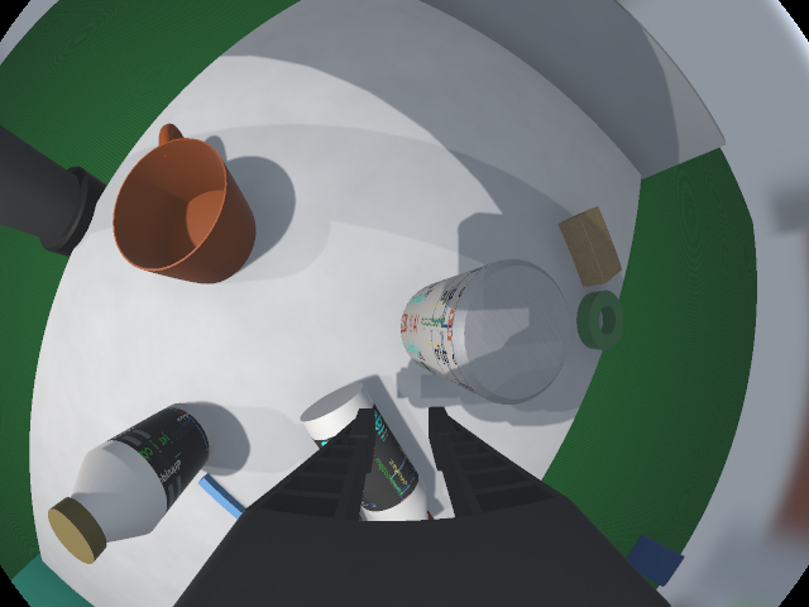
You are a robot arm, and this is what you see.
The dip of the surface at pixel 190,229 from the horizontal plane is 0°.
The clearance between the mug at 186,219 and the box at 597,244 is 29 cm.
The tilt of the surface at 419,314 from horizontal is 90°.
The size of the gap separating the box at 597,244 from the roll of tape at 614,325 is 1 cm.
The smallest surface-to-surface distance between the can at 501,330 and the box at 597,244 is 13 cm.
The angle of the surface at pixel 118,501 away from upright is 26°.
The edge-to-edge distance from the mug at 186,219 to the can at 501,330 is 13 cm.
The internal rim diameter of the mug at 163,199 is 8 cm.
